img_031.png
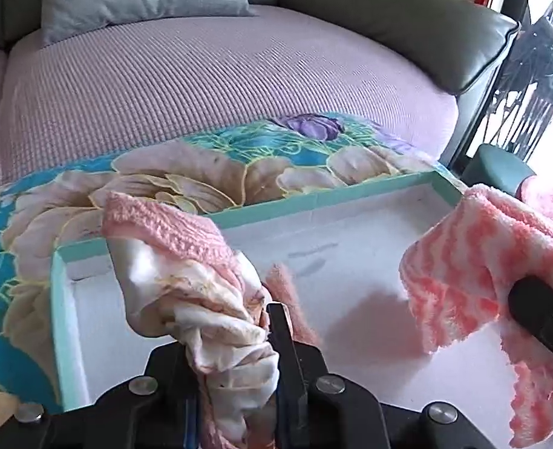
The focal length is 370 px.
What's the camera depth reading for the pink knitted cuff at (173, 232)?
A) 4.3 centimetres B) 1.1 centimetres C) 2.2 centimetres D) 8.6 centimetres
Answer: D
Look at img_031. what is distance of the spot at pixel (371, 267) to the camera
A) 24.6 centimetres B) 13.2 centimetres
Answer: A
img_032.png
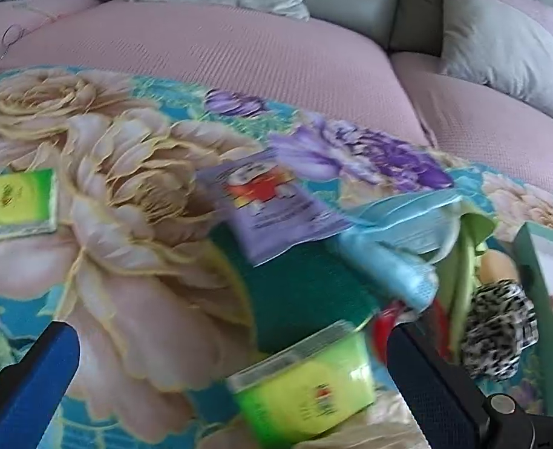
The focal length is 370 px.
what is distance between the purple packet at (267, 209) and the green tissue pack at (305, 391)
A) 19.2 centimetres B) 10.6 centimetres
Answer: B
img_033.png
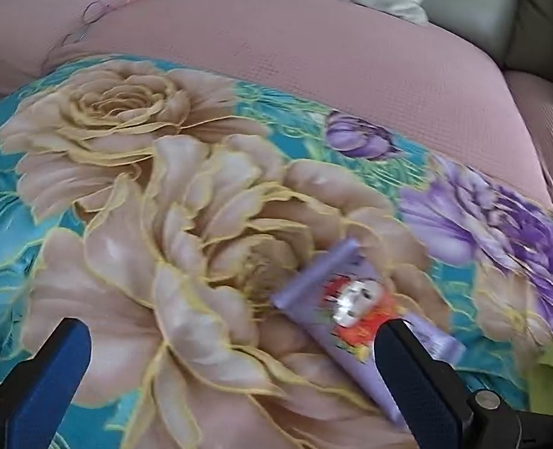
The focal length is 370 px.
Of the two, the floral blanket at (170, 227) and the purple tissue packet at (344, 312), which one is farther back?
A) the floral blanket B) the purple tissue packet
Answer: A
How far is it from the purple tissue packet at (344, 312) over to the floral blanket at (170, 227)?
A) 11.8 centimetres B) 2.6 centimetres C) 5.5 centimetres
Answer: A
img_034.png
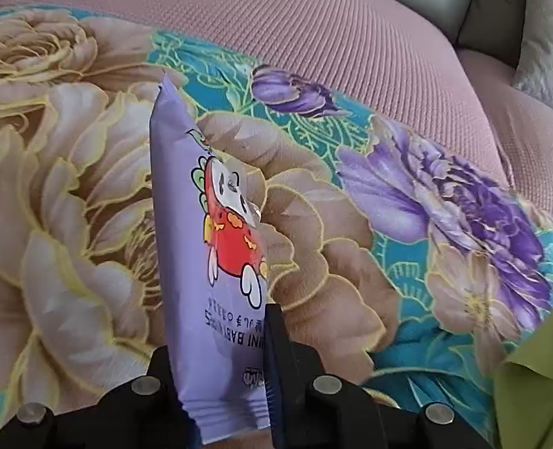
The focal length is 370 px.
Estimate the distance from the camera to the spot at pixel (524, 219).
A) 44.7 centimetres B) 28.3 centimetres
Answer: B
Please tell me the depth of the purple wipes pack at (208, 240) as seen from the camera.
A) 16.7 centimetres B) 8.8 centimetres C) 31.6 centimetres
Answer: B
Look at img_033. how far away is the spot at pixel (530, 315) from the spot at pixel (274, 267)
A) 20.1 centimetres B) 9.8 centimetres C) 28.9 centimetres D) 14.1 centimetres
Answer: A
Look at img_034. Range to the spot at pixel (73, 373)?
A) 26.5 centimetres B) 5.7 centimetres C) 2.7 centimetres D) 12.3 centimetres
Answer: D
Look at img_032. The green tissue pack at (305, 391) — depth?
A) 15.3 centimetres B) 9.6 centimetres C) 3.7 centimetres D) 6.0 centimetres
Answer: A
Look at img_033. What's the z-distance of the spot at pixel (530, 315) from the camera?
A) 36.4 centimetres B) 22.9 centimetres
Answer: B
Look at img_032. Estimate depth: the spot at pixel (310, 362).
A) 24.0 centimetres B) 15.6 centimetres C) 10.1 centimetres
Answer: B
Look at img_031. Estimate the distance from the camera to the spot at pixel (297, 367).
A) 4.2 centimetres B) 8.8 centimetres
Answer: B
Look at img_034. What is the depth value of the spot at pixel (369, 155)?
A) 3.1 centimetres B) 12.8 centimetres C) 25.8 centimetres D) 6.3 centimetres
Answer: C
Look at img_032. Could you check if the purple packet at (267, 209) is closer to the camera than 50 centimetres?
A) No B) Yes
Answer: B
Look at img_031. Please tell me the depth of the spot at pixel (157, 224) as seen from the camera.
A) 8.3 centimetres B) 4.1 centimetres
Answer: A
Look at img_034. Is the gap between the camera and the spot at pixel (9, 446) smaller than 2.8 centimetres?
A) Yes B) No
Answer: B
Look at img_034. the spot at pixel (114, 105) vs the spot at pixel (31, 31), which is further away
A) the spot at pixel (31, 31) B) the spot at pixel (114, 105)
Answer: A
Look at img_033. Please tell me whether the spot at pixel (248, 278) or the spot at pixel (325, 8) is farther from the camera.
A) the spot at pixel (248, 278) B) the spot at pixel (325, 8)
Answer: B
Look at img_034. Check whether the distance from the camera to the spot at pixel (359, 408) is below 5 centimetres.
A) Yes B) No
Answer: B
